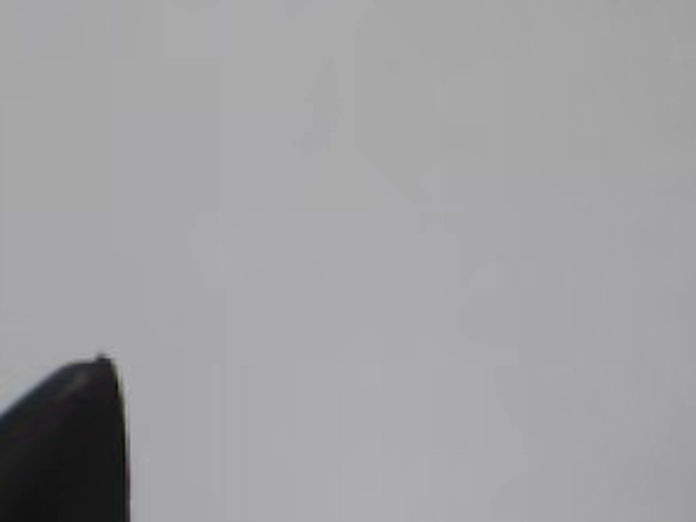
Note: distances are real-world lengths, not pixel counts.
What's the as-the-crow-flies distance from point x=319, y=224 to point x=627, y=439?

12.6 cm.

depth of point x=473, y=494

35.4 cm.

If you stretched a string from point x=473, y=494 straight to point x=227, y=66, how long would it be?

19.4 cm.

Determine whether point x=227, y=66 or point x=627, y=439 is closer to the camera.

Point x=627, y=439.

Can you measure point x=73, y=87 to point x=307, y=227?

11.5 cm.

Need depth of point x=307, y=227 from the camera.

41.0 cm.

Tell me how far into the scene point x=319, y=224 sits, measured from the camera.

41.0 cm.

